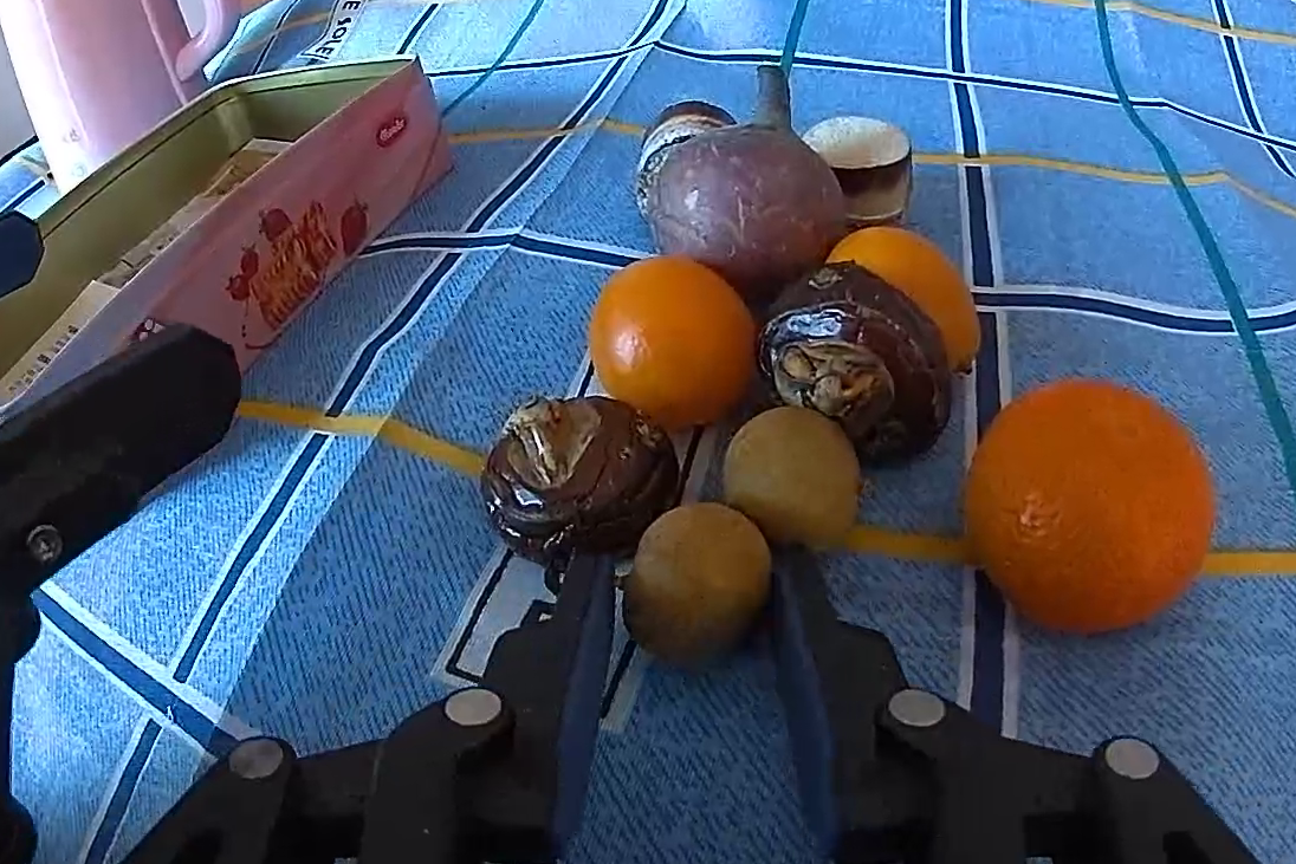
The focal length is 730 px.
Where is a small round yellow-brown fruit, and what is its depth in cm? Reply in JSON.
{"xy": [699, 577], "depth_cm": 10.7}
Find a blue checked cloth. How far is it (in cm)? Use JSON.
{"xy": [1139, 80], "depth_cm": 27.2}
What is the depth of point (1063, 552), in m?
0.10
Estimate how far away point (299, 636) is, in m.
0.12
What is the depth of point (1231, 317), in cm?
15.8
